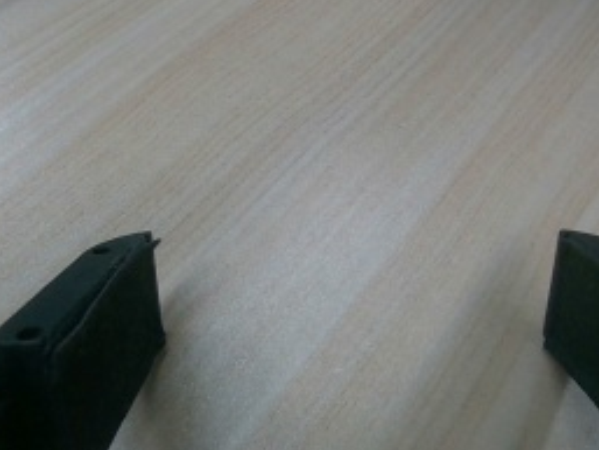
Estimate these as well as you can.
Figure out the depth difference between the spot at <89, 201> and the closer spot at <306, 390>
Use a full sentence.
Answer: The camera's distance to the spot at <89, 201> is greater than its distance to the spot at <306, 390> by 0.021m.
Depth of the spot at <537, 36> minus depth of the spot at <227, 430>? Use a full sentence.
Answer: The offset in depth of the spot at <537, 36> relative to the spot at <227, 430> is 0.054m.
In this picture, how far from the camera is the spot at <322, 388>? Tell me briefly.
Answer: The depth of the spot at <322, 388> is 0.104m.
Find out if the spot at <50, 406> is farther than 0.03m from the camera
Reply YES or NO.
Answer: YES
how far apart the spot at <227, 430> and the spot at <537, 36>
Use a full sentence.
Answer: The 3D distance between the spot at <227, 430> and the spot at <537, 36> comes to 0.143m.
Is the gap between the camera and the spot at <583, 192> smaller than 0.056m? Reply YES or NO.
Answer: NO
